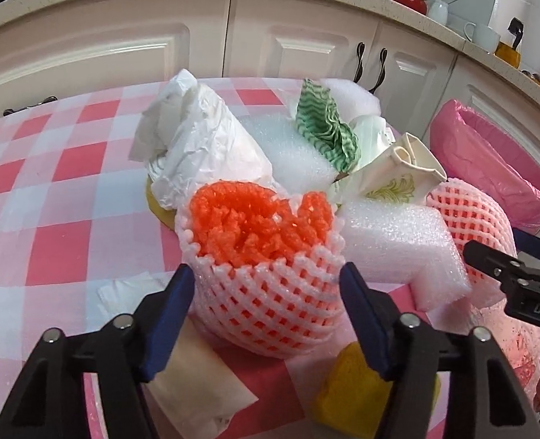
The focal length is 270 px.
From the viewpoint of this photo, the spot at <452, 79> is 20.5 inches away.
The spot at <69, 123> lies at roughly 10.1 inches from the camera.
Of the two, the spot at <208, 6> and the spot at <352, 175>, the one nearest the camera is the spot at <352, 175>.
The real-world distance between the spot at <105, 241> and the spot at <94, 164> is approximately 3.9 inches.
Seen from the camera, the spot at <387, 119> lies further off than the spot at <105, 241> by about 17.1 inches.
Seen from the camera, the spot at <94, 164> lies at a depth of 8.5 inches.
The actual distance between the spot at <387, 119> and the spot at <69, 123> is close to 26.5 inches.
